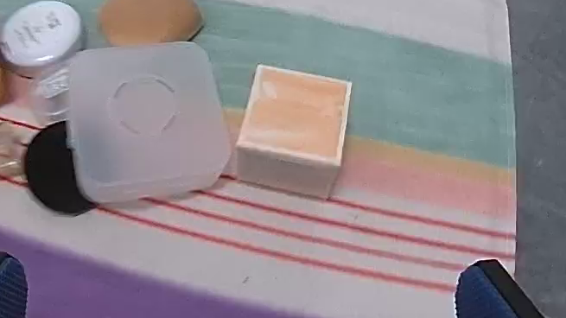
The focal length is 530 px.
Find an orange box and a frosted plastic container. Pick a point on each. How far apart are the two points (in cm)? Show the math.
Orange box: at (289, 143), depth: about 25.5 cm
Frosted plastic container: at (146, 128), depth: about 27.0 cm
Offset in the image plane: about 7.2 cm
Depth offset = 27.0 - 25.5 = 1.5 cm
Total distance = sqrt(offset in the image plane^2 + depth offset^2) = sqrt(7.2^2 + 1.5^2) = 7.4 cm
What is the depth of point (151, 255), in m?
0.268
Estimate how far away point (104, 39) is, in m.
0.345
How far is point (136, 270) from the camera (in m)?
0.264
